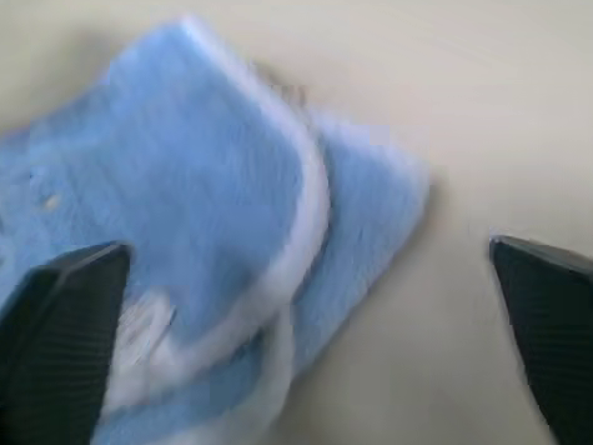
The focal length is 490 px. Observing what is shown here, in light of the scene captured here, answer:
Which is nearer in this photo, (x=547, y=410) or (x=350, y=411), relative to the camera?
(x=547, y=410)

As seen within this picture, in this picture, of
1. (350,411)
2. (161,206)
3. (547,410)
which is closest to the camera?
(547,410)

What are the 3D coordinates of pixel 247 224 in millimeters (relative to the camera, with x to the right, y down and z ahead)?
(-15, 1, 151)

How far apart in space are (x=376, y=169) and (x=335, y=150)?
0.053ft

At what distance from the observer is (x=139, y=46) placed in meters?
0.212

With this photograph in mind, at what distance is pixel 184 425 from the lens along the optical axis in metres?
0.124

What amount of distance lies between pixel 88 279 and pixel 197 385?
0.062m

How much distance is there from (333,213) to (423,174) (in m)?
0.032

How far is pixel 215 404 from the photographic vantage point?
0.125 m

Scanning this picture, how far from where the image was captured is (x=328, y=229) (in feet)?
0.480

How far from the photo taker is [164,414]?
0.413ft

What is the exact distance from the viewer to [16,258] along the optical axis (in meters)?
0.163

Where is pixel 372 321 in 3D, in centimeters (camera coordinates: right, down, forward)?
(2.0, 2.6, 13.2)

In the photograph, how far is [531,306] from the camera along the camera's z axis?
0.286ft

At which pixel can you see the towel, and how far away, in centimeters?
(181,199), 16.4 centimeters

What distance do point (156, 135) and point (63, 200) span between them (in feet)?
0.137

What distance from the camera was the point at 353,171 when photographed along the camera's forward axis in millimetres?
158

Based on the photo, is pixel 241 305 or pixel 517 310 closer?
pixel 517 310
